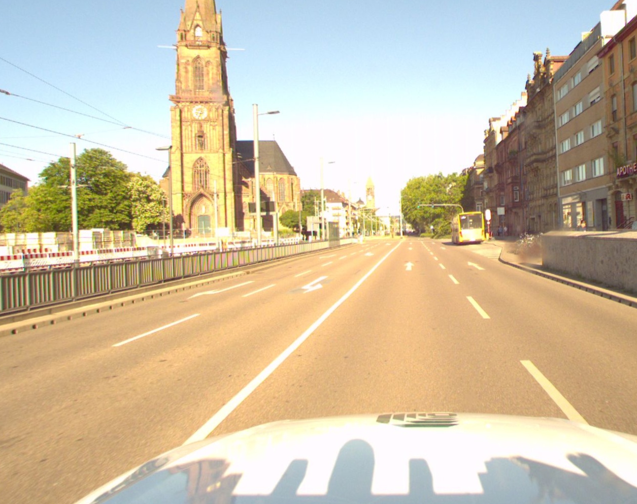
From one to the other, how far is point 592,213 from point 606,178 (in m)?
4.33

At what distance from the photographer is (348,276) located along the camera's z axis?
1828 cm

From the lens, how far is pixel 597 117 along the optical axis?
123 feet

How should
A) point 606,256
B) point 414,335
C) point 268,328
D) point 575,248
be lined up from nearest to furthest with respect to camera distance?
point 414,335
point 268,328
point 606,256
point 575,248

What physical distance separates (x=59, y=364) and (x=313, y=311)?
4423 millimetres

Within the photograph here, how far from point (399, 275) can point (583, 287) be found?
7146 millimetres

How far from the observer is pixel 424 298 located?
444 inches

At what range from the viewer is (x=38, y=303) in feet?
40.5

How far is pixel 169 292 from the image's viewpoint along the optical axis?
16.8 metres

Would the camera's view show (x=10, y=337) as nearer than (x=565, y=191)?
Yes

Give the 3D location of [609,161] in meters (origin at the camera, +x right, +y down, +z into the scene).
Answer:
(23.00, -7.00, 35.00)

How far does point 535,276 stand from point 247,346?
11.8m

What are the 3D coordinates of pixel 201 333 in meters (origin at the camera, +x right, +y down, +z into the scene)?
(-1.86, 1.33, 8.86)

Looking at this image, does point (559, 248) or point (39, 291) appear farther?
point (559, 248)

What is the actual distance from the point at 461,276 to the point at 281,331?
9717 millimetres

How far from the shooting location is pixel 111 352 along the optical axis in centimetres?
800

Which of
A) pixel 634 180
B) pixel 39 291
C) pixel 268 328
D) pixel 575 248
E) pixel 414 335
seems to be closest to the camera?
pixel 414 335

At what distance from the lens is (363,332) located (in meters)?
7.79

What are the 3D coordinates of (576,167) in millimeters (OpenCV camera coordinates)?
(24849, -7998, 43326)

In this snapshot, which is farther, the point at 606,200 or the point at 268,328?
the point at 606,200

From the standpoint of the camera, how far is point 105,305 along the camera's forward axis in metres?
13.7

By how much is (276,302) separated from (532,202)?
56.5m

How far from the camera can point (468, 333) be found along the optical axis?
726 cm
